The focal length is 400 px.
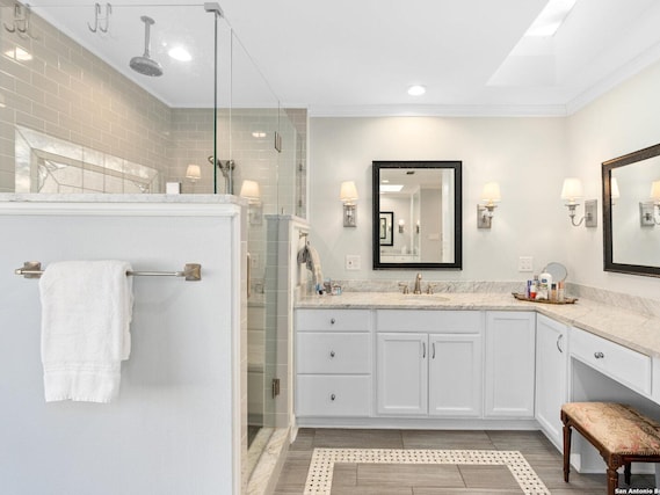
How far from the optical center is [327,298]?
9.55 ft

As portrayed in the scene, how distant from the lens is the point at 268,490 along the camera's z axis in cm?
195

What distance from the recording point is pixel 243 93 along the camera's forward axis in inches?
70.3

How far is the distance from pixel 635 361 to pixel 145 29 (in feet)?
7.64

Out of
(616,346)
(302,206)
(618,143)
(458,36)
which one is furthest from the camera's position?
(302,206)

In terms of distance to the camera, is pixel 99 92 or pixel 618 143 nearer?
pixel 99 92

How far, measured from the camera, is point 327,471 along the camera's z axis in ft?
7.40

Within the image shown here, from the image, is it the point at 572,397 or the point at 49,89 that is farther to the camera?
the point at 572,397

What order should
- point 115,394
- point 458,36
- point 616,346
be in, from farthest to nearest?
1. point 458,36
2. point 616,346
3. point 115,394

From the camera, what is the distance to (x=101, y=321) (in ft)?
4.64

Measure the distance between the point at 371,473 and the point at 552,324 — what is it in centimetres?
138

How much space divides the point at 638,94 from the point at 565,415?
1938 mm

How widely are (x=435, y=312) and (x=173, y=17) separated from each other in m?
2.14

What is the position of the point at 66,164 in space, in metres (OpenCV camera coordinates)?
(-0.99, -0.31, 1.54)

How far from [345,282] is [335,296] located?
0.29m

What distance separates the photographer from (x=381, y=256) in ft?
10.8

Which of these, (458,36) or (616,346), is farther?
(458,36)

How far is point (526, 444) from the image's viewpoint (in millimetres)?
2504

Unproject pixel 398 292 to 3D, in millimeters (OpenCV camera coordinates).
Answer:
(562, 369, 3254)

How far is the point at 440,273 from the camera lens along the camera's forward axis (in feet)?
10.7

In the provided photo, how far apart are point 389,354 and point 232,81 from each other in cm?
190

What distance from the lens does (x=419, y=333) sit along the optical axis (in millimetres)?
2657

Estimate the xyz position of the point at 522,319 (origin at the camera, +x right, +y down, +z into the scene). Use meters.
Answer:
(1.28, 0.48, 2.61)
